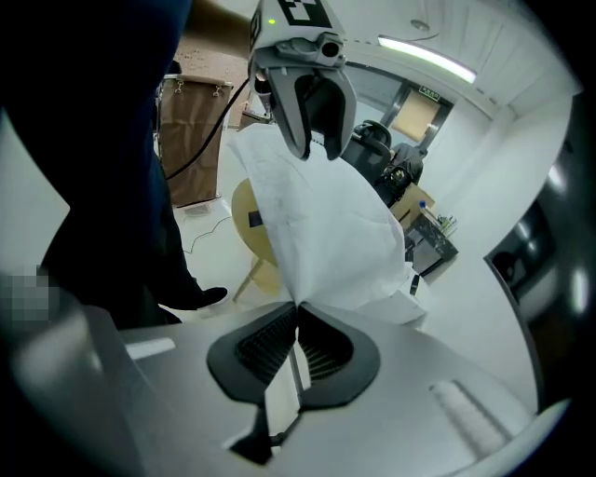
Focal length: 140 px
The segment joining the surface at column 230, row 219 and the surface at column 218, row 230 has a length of 177 millimeters.
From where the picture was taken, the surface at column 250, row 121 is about 2336 millimeters away.
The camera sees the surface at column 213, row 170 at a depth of 905 millimeters.
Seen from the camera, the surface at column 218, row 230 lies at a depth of 1110 millimeters.
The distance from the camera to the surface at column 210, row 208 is 1237 millimeters.
